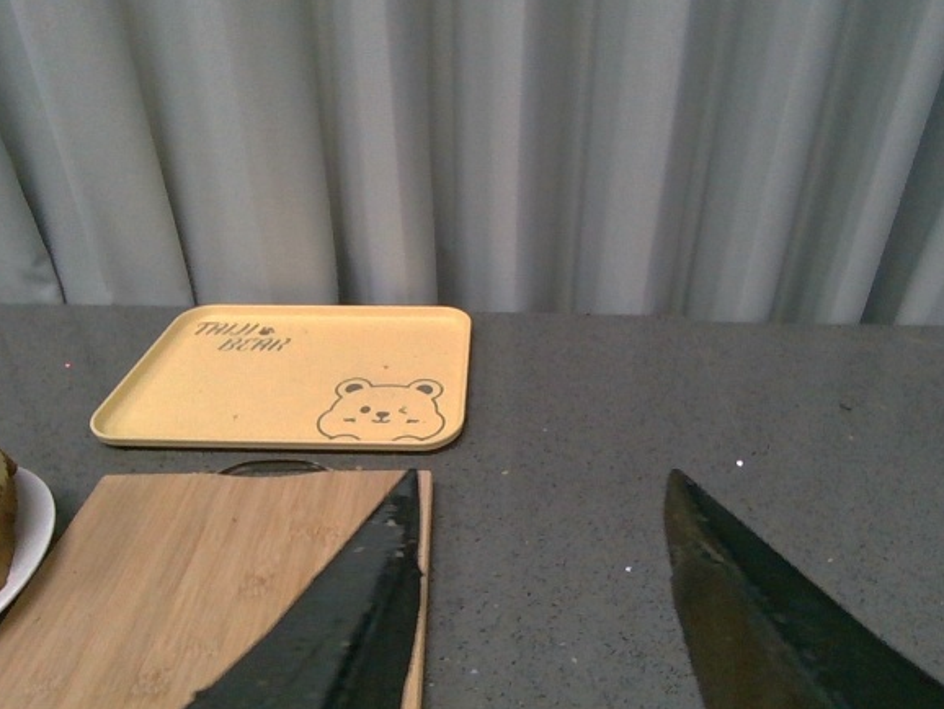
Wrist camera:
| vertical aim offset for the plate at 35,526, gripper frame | 0.242 m down |
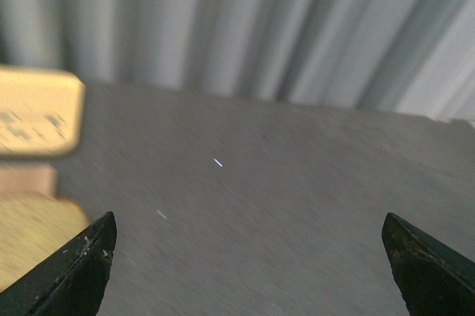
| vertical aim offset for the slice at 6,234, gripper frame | 0.153 m down |
